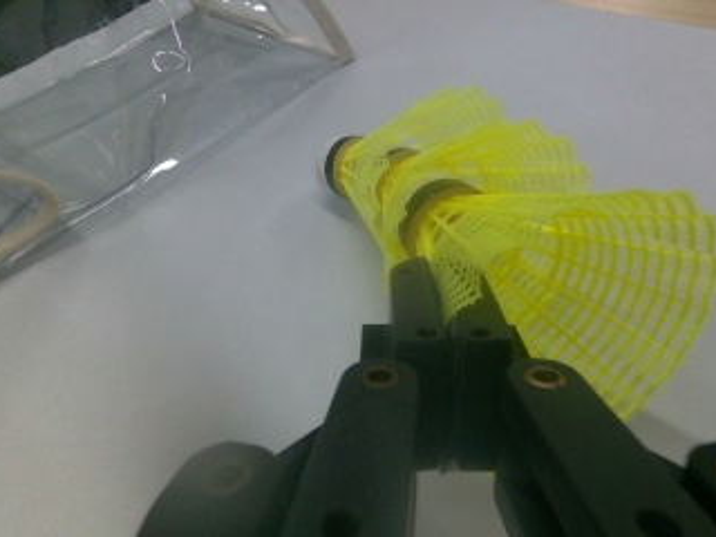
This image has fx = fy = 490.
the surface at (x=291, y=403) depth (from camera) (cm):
15.7
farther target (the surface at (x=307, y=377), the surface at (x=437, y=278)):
surface at (x=307, y=377)
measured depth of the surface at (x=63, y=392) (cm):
18.3
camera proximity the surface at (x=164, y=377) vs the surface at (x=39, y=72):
surface at (x=164, y=377)
